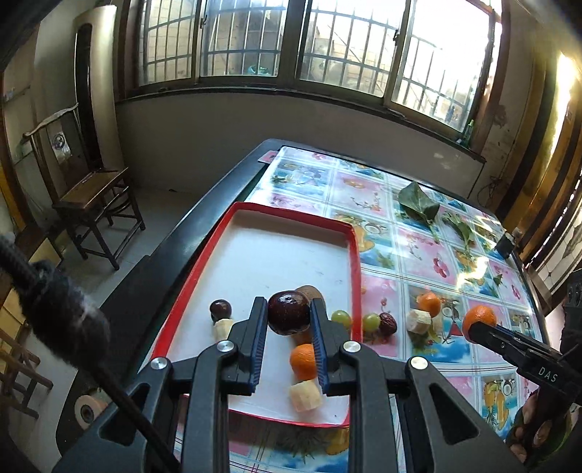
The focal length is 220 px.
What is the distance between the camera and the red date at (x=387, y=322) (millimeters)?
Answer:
242
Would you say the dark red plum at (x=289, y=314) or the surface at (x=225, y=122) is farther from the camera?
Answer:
surface at (x=225, y=122)
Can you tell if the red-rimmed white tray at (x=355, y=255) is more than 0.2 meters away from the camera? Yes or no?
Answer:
yes
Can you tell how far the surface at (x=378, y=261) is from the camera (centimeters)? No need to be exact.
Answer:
34
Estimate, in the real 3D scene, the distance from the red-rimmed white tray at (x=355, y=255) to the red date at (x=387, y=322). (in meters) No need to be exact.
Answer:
0.11
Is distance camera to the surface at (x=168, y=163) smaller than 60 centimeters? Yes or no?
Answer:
no
